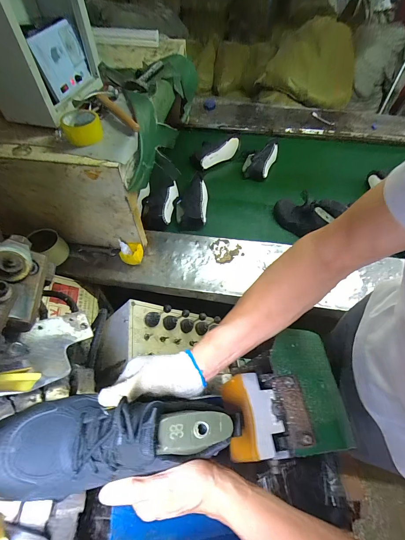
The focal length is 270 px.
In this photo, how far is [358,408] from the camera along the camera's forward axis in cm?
56.6

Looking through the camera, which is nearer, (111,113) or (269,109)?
(111,113)

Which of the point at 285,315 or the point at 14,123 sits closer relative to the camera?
the point at 285,315

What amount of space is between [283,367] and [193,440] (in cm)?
17.8

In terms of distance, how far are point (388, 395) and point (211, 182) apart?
0.991 m

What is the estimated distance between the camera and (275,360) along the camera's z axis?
0.404 meters

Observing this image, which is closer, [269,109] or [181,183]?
[181,183]

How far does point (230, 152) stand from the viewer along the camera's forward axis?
126.6 cm

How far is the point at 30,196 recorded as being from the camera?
0.781 m

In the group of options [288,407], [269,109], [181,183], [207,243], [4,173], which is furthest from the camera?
[269,109]

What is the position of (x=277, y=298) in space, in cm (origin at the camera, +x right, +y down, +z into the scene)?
(10.5, 4.0, 37.1)

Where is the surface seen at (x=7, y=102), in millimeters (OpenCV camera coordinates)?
(-518, -445, 706)

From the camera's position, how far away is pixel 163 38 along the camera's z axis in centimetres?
110.9

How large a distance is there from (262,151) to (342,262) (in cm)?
105.6

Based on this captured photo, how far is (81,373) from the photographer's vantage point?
1.291 ft

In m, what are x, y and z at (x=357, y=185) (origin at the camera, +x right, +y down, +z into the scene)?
(0.842, -0.459, 1.444)

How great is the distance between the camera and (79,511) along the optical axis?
30.7 centimetres

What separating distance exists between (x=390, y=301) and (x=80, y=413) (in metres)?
0.524

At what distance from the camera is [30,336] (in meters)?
0.354

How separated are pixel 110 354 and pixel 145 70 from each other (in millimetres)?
954

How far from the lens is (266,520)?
284 mm

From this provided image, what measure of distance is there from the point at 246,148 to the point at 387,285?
991 millimetres

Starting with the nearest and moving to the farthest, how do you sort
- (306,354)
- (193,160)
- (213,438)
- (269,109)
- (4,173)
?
(213,438), (306,354), (4,173), (193,160), (269,109)
